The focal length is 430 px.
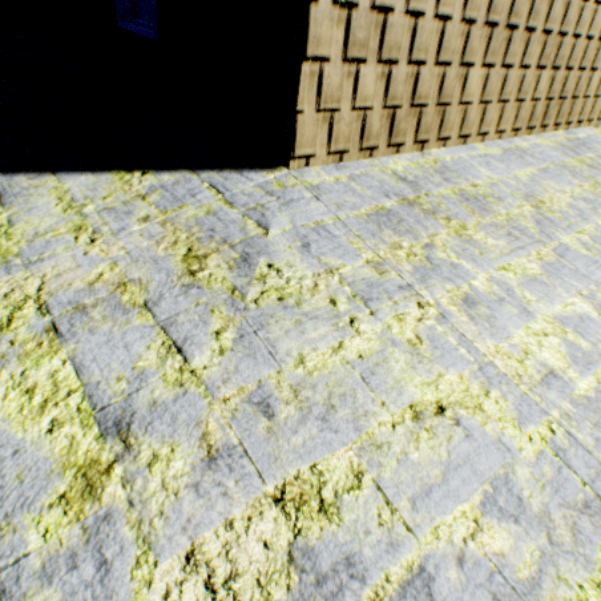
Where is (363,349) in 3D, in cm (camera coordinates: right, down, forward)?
(27, 20, 187)

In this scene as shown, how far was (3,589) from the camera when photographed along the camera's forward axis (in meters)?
1.12

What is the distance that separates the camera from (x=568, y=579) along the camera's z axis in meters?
1.43

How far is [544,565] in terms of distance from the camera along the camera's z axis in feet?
4.73

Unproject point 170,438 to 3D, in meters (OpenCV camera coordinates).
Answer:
(-0.43, 0.45, 1.42)

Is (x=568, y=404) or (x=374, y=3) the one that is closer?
(x=568, y=404)

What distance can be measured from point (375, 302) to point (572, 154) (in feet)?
12.5

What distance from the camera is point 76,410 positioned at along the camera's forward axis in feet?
4.91

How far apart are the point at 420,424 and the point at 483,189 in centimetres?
234

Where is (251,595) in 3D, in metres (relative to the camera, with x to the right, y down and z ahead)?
(-0.13, 0.77, 1.17)

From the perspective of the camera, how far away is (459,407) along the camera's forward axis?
5.87ft

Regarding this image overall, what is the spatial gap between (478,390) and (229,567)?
4.00ft

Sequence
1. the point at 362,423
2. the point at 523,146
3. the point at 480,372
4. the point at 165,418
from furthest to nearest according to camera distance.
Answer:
the point at 523,146 → the point at 480,372 → the point at 362,423 → the point at 165,418

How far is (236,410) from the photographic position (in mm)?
1517

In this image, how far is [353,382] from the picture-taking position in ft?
5.69

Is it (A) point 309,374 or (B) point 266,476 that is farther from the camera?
(A) point 309,374

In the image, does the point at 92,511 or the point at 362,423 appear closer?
the point at 92,511

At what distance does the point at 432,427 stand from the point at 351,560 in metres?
0.60

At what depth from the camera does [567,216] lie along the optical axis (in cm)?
338

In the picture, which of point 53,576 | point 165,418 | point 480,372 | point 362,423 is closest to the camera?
point 53,576

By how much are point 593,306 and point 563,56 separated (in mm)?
3080

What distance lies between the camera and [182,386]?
61.5 inches

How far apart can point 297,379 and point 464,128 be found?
10.4ft
